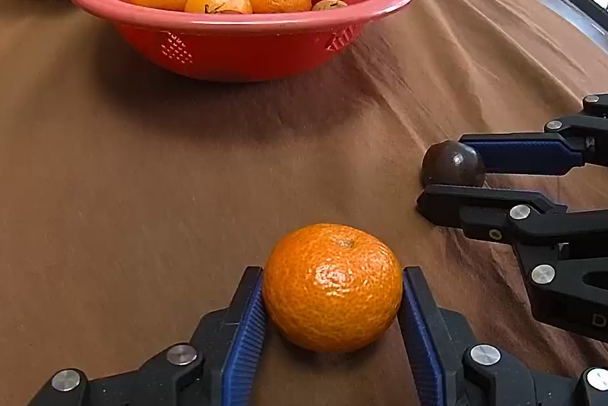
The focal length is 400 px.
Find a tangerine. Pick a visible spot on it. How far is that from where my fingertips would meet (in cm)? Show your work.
Where the fingertips would meet: pixel (332, 280), depth ≈ 13.1 cm
Tangerine: pixel (331, 283), depth ≈ 9.7 cm
Ahead = object depth - fingertip depth = 9.7 - 13.1 = -3.4 cm
Right of the fingertips ≈ 0.0 cm
Down from the fingertips ≈ -0.8 cm
Total distance = sqrt(ahead^2 + right^2 + down^2) = sqrt((-3.4)^2 + 0.0^2 + (-0.8)^2) = 3.5 cm
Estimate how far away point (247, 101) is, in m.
0.190
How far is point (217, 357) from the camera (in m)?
0.075
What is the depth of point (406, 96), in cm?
21.3
